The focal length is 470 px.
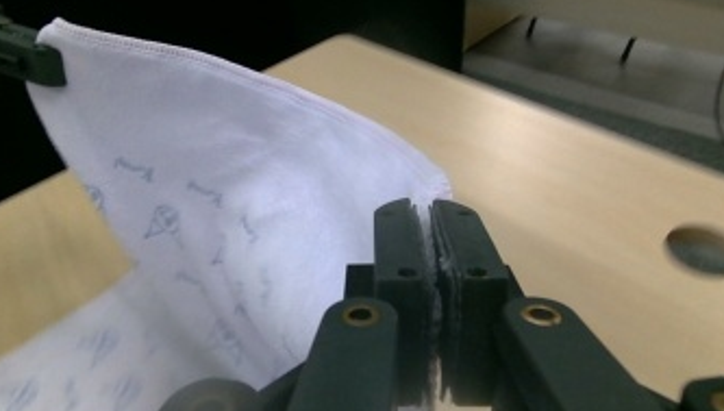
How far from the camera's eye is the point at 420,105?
0.527 metres

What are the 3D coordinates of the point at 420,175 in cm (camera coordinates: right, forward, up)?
(1.6, 12.7, 0.8)

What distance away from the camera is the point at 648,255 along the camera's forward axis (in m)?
0.330

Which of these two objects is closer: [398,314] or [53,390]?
[398,314]

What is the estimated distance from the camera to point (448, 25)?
1398 mm

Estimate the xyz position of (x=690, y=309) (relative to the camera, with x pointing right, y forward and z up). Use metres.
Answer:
(0.213, 0.295, -0.068)

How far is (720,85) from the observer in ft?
4.950

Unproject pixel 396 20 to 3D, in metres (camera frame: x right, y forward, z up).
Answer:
(0.094, 1.268, 0.496)

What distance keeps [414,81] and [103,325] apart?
0.408m

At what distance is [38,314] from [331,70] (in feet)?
1.383

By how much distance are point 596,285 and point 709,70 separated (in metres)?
1.733

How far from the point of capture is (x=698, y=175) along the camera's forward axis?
377mm

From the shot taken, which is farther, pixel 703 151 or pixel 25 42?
pixel 703 151

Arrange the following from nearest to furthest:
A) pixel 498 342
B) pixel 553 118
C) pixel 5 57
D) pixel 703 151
pixel 498 342 < pixel 5 57 < pixel 553 118 < pixel 703 151

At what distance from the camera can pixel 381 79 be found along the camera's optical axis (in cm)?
58.7

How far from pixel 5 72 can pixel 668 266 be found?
442 mm

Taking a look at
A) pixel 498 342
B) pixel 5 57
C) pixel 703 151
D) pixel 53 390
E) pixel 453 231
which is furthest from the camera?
pixel 703 151

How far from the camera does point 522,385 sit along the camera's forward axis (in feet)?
0.203

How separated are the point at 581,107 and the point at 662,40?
30.7 cm

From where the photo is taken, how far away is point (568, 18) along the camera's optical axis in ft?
5.096

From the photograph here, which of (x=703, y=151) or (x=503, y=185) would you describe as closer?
(x=503, y=185)

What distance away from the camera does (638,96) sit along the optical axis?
1.570 metres
